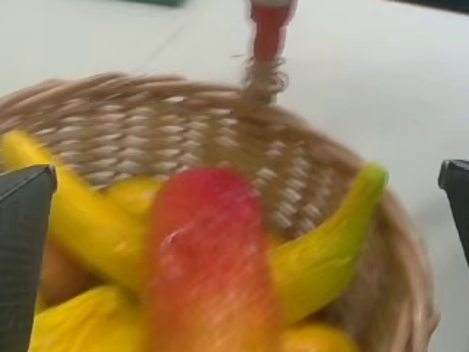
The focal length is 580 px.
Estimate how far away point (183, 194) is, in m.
0.212
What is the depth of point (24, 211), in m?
0.086
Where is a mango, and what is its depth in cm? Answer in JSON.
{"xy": [210, 314], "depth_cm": 17.3}
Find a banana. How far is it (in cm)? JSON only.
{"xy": [75, 219], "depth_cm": 23.0}
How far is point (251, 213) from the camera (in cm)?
21.0
